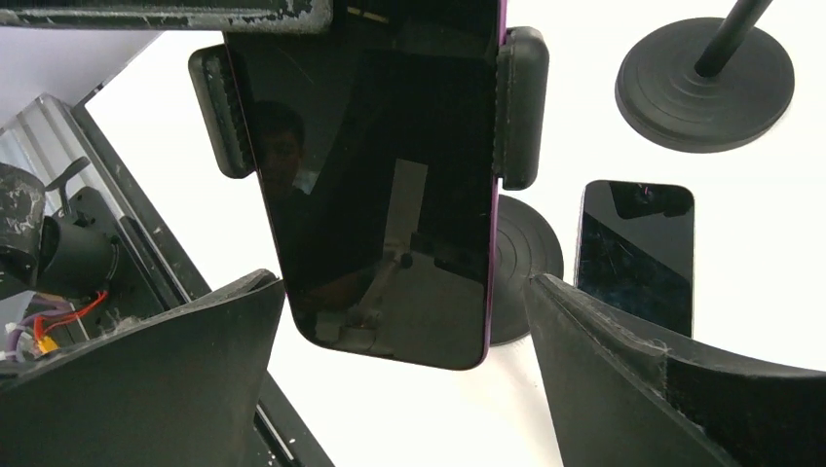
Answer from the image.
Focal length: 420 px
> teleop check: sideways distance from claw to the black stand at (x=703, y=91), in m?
0.211 m right, roughly.
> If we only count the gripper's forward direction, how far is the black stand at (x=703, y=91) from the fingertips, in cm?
It's 18.5 cm.
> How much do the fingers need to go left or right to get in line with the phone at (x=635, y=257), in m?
I'd say 0.153 m right.
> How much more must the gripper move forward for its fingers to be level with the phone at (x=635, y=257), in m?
Roughly 0.084 m.
